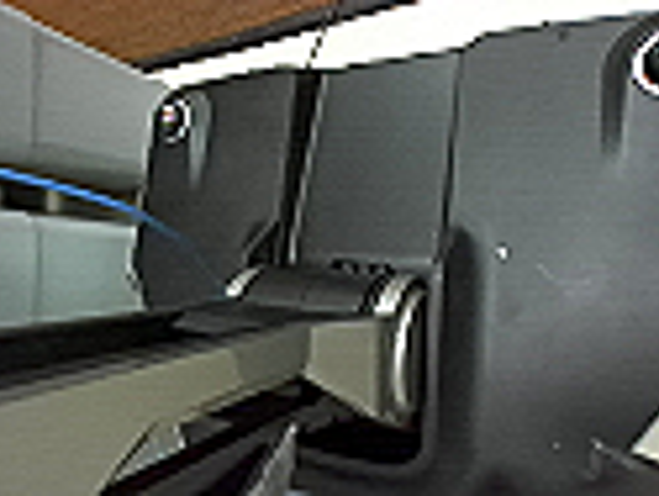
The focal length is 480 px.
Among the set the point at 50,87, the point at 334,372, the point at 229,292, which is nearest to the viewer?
the point at 334,372

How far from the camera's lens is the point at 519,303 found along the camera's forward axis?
1.252 feet

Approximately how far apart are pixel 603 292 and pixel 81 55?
2.685 ft

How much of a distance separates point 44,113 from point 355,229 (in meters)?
0.537

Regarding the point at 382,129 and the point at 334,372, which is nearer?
the point at 334,372

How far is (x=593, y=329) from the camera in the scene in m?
0.359

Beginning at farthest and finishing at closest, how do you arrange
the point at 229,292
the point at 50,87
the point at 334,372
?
the point at 50,87 > the point at 229,292 > the point at 334,372

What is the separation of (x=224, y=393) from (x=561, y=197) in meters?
0.311

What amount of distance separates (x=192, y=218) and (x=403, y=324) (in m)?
0.329

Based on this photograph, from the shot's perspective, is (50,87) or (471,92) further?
(50,87)

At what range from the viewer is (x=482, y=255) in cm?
40.1

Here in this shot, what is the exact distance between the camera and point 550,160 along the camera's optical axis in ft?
1.294

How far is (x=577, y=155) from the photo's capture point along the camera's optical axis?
0.386 metres

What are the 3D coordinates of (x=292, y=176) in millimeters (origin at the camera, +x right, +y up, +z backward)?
(-41, 80, -543)

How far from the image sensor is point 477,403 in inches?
14.84

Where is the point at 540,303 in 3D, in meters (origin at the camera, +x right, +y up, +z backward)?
(0.172, -0.045, -0.376)

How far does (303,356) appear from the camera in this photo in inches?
11.13

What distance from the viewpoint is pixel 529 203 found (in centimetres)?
39.5

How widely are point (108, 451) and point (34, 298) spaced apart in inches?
24.32

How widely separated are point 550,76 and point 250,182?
0.331 meters

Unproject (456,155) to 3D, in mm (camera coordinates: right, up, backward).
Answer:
(117, 86, -433)

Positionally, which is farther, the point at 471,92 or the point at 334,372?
the point at 471,92

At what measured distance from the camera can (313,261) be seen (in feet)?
1.711
